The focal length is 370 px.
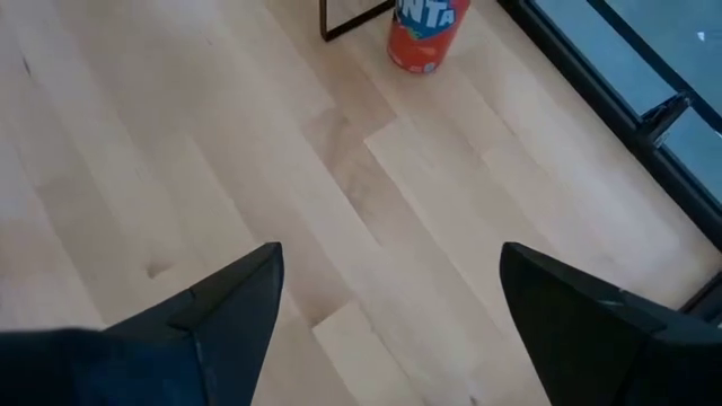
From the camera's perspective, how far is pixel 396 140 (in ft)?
1.235

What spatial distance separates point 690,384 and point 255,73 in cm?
40.0

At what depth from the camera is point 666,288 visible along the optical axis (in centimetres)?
35.8

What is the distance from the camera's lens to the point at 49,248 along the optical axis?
0.320 meters

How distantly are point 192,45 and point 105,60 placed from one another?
0.285ft

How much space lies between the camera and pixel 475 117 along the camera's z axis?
0.392m

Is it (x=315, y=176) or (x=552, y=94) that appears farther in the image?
(x=552, y=94)

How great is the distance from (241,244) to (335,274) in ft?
0.295

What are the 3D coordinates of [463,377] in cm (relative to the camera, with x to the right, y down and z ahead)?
(9.0, 15.3, 32.1)

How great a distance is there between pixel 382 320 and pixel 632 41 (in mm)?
462

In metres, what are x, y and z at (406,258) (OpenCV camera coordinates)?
(0.044, 0.052, 0.345)

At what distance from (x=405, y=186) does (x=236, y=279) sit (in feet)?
0.968

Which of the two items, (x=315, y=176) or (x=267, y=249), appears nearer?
(x=267, y=249)

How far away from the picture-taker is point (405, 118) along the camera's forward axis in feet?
1.260

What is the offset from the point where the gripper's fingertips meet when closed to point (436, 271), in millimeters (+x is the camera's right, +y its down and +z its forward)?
(61, 45, 235)

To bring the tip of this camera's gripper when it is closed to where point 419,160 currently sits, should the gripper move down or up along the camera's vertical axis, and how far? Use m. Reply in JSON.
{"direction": "up", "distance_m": 0.061}

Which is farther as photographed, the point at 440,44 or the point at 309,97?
the point at 309,97

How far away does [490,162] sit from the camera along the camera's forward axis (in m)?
0.379

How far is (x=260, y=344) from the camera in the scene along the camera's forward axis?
0.087 metres

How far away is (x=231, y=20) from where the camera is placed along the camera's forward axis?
1.306ft

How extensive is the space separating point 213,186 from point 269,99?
0.105m

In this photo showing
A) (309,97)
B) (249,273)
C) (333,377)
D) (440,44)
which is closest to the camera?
(249,273)

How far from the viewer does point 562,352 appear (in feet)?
0.267

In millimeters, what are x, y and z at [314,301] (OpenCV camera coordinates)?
(-41, 88, 327)

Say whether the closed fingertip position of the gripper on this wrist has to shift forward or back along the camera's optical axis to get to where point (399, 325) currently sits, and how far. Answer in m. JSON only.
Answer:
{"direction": "forward", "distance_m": 0.219}

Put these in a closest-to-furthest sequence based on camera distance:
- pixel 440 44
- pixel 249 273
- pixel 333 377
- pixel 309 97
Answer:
pixel 249 273 → pixel 333 377 → pixel 440 44 → pixel 309 97

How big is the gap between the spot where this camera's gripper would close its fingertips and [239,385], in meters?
0.052
